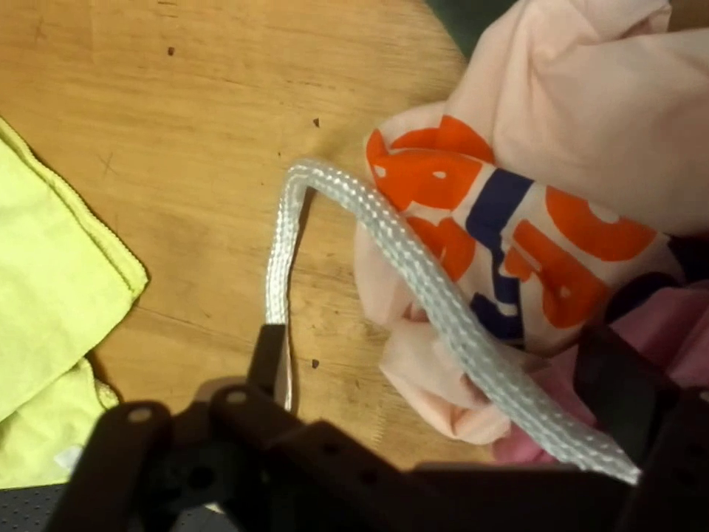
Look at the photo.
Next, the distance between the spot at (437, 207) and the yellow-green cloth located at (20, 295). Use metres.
0.309

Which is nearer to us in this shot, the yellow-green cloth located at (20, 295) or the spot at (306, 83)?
spot at (306, 83)

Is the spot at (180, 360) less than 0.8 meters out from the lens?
yes

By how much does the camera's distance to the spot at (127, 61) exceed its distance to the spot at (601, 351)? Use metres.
0.162

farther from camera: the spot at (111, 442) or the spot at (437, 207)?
spot at (437, 207)

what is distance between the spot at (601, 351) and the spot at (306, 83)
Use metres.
0.202

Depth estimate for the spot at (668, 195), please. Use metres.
0.186

